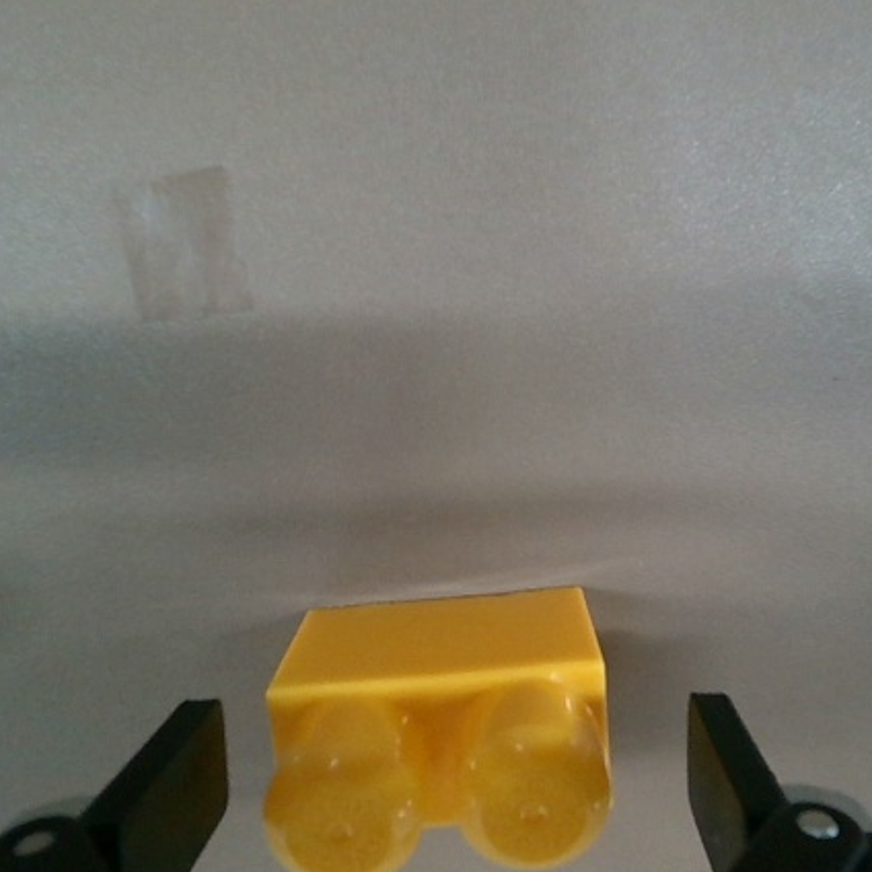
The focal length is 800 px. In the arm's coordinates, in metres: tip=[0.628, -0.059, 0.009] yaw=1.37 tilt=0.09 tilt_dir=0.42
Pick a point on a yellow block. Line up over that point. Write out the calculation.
Yellow block: at (443, 743)
Spot straight below the gripper: (460, 713)
Offset right in the picture ~ -0.003 m
Offset up in the picture ~ 0.003 m
Picture right, in the arm's axes = (cos(yaw), sin(yaw)) = (cos(1.37), sin(1.37)) = (0.199, 0.980)
Picture up, in the arm's axes = (-sin(yaw), cos(yaw)) = (-0.980, 0.199)
Move = offset right * picture right + offset up * picture up = -0.003 * (0.199, 0.980) + 0.003 * (-0.980, 0.199) = (-0.004, -0.002) m
Goal = tip + move = (0.628, -0.059) + (-0.004, -0.002) = (0.624, -0.061) m
Distance to move = sqrt((-0.004)**2 + (-0.002)**2) = 0.004 m
Lined up already (within 0.02 m)? 0.004 < 0.02, so yes
